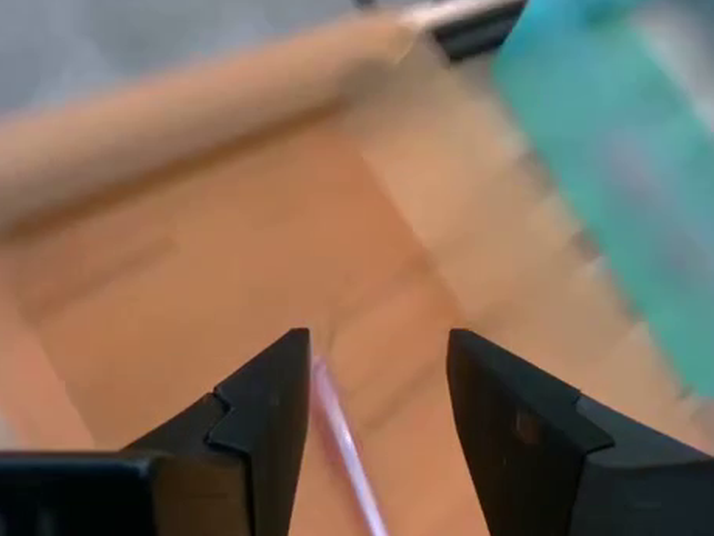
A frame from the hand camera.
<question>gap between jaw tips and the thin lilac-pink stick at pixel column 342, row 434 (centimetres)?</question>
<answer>About 11.5cm.</answer>
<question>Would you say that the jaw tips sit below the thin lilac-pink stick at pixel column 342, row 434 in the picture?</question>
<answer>No.</answer>
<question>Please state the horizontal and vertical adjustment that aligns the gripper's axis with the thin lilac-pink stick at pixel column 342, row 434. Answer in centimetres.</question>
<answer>1.0cm left and 8.3cm down.</answer>
